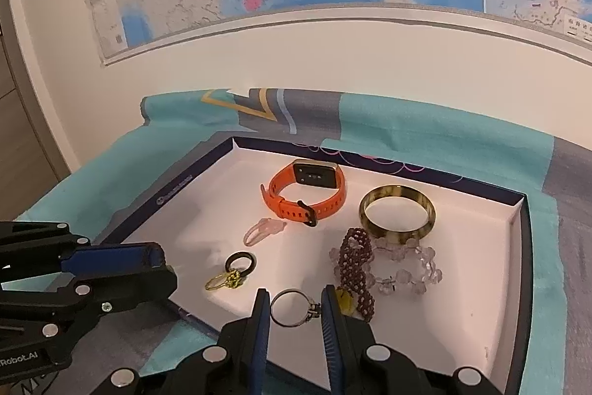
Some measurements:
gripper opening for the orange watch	6.8cm.
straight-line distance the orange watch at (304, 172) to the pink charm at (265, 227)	6.7cm.
